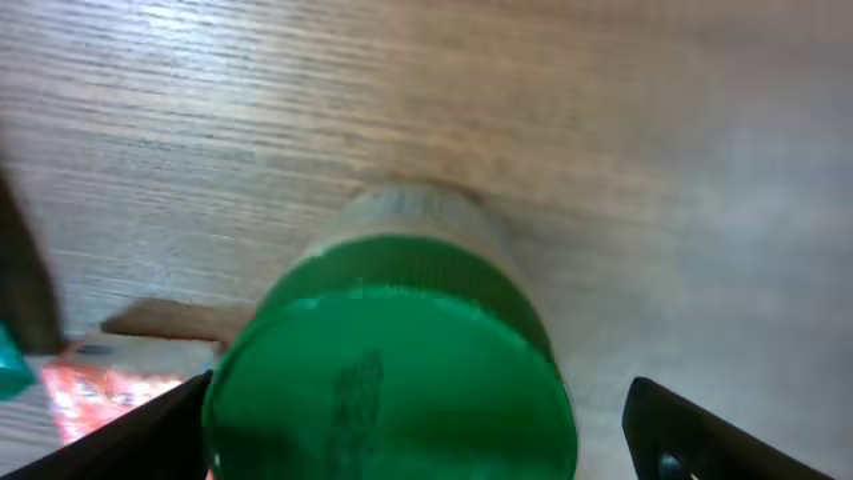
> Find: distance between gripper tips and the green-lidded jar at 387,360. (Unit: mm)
30
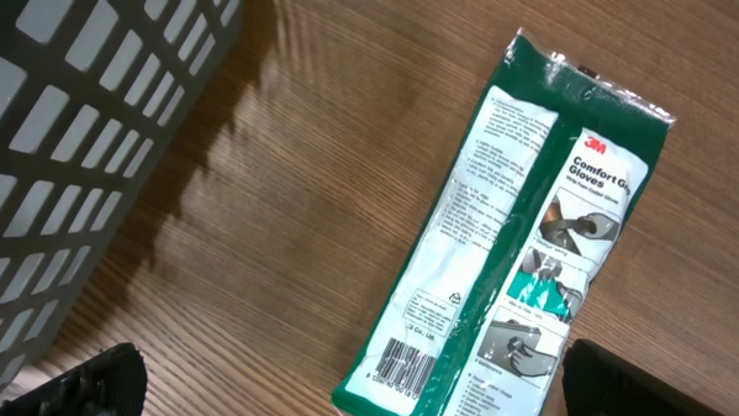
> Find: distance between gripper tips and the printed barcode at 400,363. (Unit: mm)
185
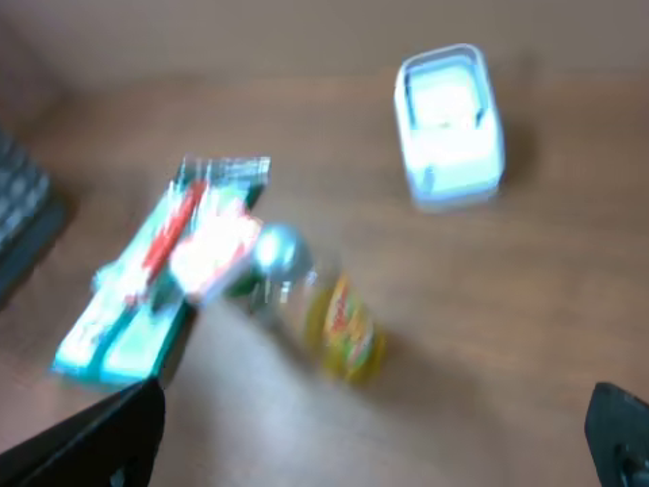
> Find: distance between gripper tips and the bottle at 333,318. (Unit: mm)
196
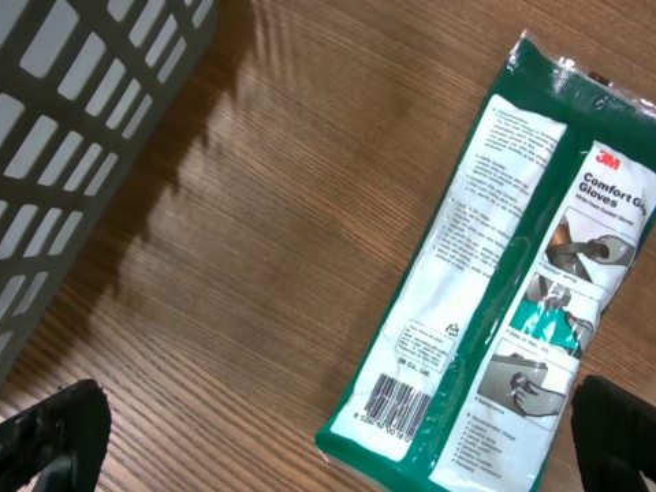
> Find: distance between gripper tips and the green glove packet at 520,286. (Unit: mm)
216
